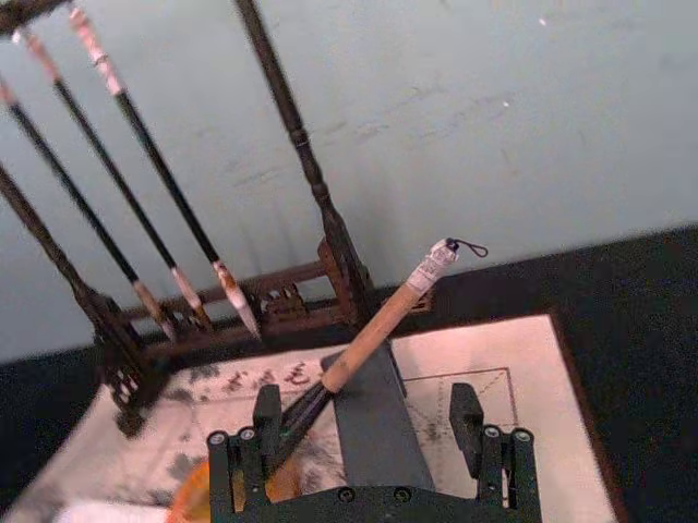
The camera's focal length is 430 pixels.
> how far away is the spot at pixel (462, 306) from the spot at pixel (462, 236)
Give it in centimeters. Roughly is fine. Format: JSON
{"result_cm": 8}
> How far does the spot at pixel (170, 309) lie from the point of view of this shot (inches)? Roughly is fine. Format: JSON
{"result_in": 15}
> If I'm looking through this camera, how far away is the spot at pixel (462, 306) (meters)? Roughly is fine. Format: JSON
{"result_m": 0.40}
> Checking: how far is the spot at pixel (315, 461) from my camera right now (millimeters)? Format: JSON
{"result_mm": 313}
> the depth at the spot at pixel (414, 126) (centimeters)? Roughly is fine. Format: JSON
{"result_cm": 39}
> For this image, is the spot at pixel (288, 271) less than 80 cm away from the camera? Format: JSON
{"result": true}
